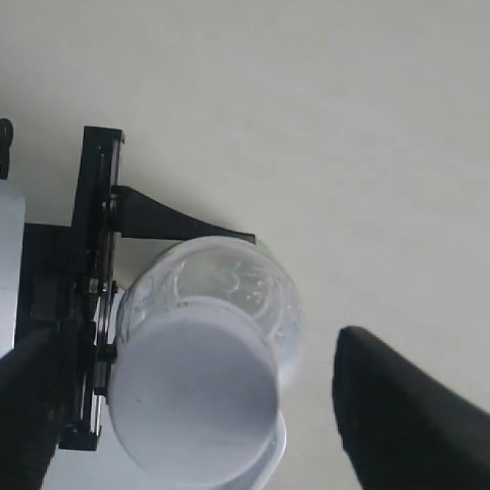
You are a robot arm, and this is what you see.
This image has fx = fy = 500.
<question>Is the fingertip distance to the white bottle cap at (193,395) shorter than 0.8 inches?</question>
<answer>yes</answer>
